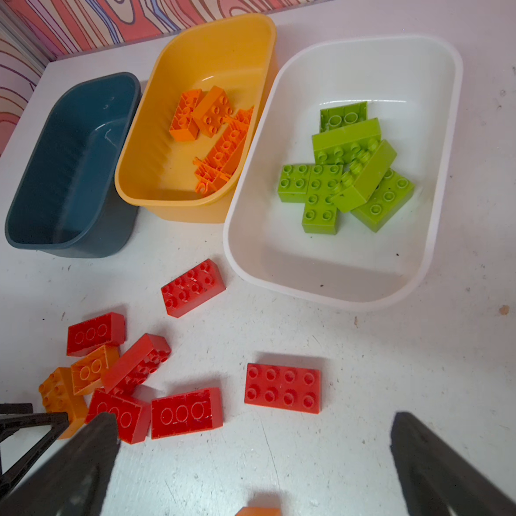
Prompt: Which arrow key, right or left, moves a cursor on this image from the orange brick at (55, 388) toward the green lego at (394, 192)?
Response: Right.

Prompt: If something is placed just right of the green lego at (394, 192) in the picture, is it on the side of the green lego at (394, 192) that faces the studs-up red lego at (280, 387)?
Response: No.

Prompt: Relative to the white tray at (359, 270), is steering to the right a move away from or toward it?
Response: Toward.

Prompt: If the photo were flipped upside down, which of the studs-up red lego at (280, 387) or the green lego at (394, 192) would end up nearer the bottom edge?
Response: The green lego.

